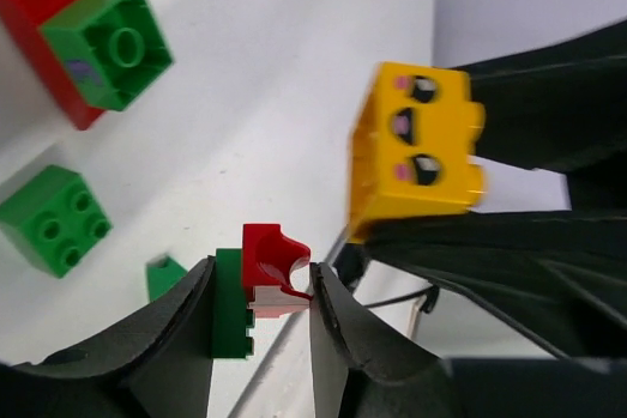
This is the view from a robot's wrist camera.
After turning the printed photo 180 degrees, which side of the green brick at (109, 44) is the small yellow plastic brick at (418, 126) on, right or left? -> left
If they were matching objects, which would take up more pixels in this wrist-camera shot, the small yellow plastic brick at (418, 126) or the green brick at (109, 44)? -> the small yellow plastic brick
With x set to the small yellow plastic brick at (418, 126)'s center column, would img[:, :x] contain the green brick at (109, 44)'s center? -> yes
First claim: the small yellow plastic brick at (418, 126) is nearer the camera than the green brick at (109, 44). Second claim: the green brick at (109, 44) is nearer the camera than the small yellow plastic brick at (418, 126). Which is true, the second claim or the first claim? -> the first claim
